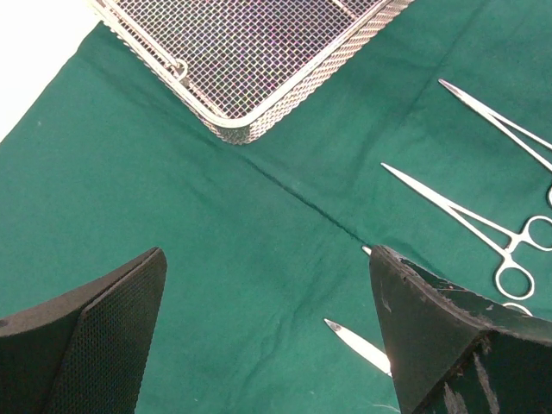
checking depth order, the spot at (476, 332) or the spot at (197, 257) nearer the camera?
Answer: the spot at (476, 332)
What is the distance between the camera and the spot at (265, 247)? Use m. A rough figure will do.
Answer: 0.32 m
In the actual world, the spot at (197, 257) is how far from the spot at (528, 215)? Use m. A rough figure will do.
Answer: 0.28 m
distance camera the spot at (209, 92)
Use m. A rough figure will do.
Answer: 0.34 m
